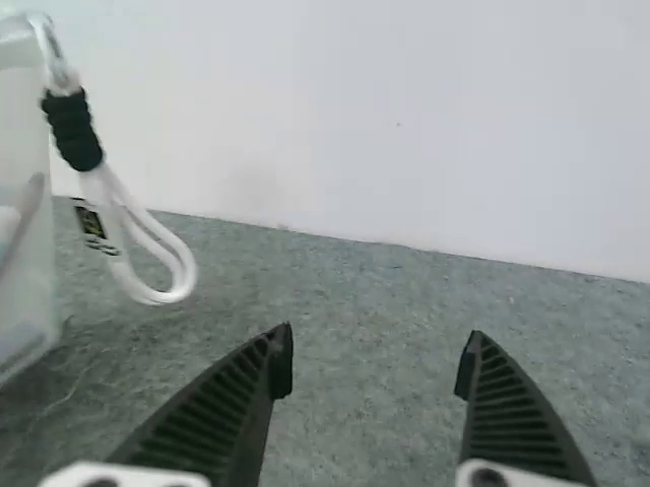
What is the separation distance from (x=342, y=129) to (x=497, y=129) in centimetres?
13.7

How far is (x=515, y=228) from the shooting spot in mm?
457

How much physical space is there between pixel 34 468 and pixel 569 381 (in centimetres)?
34.9

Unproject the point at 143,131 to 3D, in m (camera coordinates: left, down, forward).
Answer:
(0.177, -0.105, 0.427)

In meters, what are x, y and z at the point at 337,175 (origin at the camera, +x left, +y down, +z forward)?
(-0.004, -0.066, 0.436)

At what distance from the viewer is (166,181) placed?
0.454 meters

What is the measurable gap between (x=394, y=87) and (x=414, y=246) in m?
0.159

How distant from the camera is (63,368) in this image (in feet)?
0.963

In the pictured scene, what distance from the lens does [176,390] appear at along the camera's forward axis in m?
0.291

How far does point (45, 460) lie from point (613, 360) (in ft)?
1.305

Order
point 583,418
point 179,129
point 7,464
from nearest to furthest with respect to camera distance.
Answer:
point 7,464 → point 583,418 → point 179,129

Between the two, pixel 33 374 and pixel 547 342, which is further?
pixel 547 342

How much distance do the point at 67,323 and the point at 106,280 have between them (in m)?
0.048

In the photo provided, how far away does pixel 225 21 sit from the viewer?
371 millimetres

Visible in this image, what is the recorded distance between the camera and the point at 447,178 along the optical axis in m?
0.434

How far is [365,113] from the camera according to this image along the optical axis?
0.406m

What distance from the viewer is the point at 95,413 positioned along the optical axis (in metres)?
0.272

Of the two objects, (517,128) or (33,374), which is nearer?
(33,374)

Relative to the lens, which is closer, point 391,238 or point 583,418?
point 583,418

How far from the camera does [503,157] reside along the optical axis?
0.420 meters

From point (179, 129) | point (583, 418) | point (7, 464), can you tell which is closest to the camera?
point (7, 464)

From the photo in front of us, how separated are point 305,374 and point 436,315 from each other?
0.421 feet

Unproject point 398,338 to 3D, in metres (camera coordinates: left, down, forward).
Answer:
(-0.050, 0.073, 0.353)
